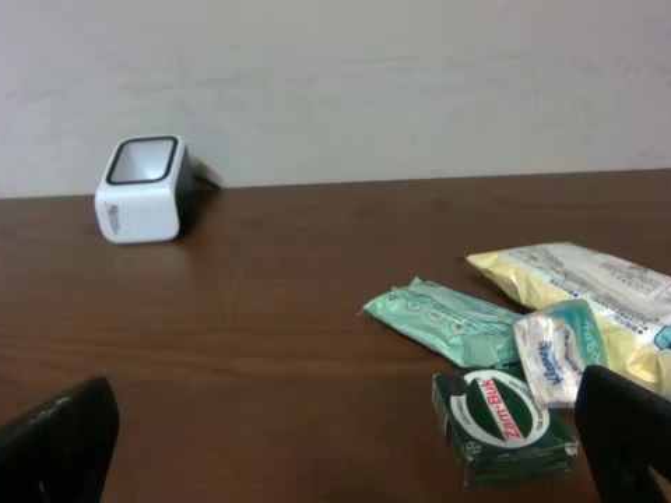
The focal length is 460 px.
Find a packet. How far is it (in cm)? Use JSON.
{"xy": [450, 322], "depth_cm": 31.9}
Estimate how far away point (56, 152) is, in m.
0.610
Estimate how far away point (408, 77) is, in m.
0.545
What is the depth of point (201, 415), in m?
0.301
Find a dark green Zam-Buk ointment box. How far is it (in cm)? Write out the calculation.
Pixel: (513, 445)
Opposite edges: (445, 432), (555, 414)
Size in the image = sqrt((555 - 445)^2 + (432 - 414)^2) = 111 px
Physical size: about 6.3 cm
Depth = focal length * physical size / size in the image = 460 * 6.3 / 111 = 26.1 cm
